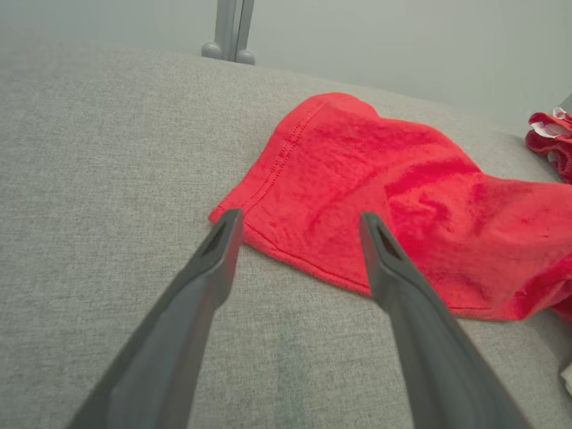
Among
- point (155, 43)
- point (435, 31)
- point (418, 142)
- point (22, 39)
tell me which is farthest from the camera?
point (435, 31)

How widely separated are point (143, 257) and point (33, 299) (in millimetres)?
46

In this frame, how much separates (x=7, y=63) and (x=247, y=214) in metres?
0.222

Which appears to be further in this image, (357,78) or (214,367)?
(357,78)

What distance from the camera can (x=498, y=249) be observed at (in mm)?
166

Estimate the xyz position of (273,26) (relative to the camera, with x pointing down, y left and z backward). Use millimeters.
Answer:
(-353, 24, -533)

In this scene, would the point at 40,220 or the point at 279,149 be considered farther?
the point at 279,149

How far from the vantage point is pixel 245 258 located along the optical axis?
0.526ft

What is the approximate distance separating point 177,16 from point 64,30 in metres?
0.188

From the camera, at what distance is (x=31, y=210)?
14.6 cm

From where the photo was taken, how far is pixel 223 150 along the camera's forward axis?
0.205 meters

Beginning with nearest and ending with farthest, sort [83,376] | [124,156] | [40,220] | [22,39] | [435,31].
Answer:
[83,376] → [40,220] → [124,156] → [22,39] → [435,31]

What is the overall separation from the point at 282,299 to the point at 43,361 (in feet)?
0.340

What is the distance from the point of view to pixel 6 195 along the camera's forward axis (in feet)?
0.482

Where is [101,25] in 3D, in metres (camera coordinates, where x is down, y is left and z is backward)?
(-0.321, 0.313, -0.476)

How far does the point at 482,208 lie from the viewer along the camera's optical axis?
0.609 feet

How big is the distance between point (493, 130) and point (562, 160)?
8.7cm

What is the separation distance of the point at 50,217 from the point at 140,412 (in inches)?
5.38

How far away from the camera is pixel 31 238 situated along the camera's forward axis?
0.453 feet

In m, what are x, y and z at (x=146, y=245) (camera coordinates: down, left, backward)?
(0.016, 0.072, -0.151)

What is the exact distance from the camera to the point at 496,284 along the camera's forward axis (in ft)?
0.554

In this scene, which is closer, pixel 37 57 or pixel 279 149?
pixel 279 149

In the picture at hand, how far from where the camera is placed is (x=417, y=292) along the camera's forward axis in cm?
7.0
